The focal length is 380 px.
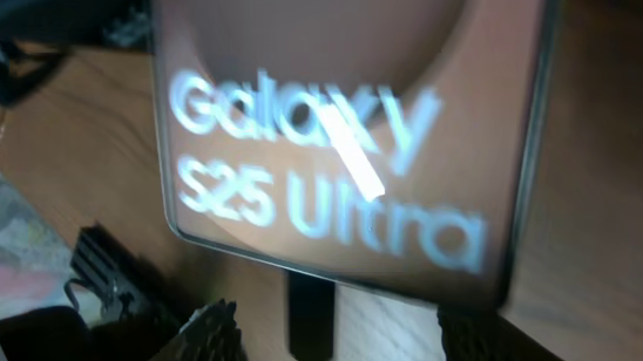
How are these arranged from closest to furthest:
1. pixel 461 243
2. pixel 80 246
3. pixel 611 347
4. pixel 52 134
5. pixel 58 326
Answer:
pixel 461 243
pixel 611 347
pixel 58 326
pixel 80 246
pixel 52 134

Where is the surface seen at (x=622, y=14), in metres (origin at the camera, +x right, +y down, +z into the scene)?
(0.192, -0.106, 0.240)

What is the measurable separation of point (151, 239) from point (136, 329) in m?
0.12

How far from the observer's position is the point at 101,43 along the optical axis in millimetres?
108

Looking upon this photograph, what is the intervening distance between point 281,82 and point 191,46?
0.071 ft

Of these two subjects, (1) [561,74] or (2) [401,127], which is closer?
(2) [401,127]

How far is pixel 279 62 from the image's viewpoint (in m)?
0.07

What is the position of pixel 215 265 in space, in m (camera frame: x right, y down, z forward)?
(-0.113, 0.090, 0.403)

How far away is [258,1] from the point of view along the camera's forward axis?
2.71 inches

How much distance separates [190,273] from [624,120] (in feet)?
1.34

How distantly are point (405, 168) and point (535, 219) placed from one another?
237 millimetres

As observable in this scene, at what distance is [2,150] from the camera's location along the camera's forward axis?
26.56 inches

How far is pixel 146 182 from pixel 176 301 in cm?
15.0

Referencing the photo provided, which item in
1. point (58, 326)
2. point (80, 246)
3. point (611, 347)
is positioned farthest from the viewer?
point (80, 246)

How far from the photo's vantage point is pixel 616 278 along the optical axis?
0.764 feet

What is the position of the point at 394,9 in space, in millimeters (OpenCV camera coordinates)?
(12, -27, 60)

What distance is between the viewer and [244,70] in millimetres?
72

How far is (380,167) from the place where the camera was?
0.06m

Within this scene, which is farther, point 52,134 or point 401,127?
point 52,134

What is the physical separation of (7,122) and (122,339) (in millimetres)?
542

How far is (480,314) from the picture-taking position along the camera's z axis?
63 millimetres

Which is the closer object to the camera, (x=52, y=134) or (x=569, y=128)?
(x=569, y=128)

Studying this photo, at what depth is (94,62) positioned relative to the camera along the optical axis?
1.775ft
